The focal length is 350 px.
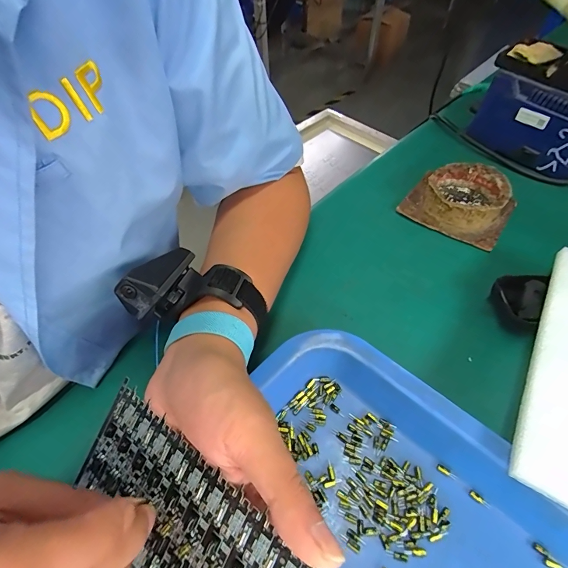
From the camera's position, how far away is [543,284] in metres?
0.314

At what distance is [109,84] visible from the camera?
199mm

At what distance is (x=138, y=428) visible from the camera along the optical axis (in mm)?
210

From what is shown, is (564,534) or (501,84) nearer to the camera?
(564,534)

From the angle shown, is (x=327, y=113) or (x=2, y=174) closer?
(x=2, y=174)

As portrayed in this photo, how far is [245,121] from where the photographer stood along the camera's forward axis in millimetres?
270

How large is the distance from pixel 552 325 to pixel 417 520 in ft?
0.565

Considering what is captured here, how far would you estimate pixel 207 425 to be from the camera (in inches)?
6.61

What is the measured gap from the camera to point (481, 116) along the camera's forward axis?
48.0cm

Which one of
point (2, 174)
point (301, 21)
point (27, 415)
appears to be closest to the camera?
point (2, 174)

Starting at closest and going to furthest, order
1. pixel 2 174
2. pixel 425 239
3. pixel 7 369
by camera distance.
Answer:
pixel 2 174 < pixel 7 369 < pixel 425 239

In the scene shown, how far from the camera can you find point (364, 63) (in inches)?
77.59

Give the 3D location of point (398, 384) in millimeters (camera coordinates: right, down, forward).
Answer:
(82, 71, 248)

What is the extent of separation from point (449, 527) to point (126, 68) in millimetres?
340

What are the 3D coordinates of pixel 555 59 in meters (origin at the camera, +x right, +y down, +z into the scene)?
(0.324, -0.268, 0.415)

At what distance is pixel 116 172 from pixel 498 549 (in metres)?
0.334

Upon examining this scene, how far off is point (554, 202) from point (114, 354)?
0.525 meters

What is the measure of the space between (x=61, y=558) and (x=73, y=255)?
0.566 feet

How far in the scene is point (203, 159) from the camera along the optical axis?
27.5 centimetres

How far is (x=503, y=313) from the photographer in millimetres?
309

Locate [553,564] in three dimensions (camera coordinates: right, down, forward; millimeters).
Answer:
(162, 168, 209)

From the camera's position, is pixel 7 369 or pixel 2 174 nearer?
pixel 2 174

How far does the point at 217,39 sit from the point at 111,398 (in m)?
0.294
